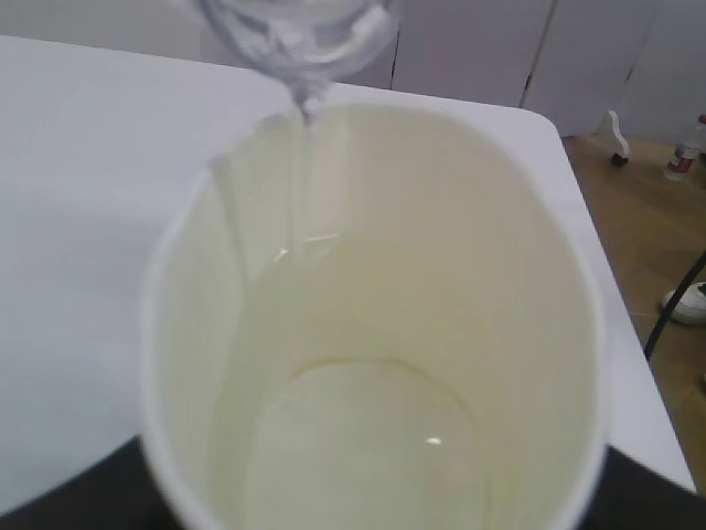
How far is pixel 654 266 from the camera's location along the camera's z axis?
1.31m

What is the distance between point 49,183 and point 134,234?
7.2 cm

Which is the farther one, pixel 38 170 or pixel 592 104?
pixel 592 104

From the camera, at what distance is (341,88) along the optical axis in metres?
0.46

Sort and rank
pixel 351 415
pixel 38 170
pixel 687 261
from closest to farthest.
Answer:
1. pixel 351 415
2. pixel 38 170
3. pixel 687 261

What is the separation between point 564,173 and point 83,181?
0.32 metres

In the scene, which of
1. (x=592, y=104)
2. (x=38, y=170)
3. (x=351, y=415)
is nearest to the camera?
(x=351, y=415)

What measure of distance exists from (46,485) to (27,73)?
1.134ft

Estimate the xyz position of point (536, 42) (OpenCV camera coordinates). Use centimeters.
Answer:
(47.7, -53.1, 142.2)

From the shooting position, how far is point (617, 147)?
160.5 cm

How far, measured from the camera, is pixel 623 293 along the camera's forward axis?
4.037 feet

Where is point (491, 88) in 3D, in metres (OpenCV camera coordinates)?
(0.380, -0.434, 1.498)

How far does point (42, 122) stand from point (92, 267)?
0.16 m

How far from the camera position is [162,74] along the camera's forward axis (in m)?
0.44

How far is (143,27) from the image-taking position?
3.071ft

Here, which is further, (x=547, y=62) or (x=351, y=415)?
(x=547, y=62)

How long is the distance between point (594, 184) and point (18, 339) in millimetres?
1567

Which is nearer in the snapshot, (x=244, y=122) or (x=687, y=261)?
(x=244, y=122)

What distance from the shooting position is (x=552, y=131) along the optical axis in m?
0.43

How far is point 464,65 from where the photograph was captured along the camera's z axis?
4.768 ft

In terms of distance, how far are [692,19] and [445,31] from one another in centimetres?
65.8

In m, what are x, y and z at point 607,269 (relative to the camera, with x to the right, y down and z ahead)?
(0.143, 0.013, 0.308)

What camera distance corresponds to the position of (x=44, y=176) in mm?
325
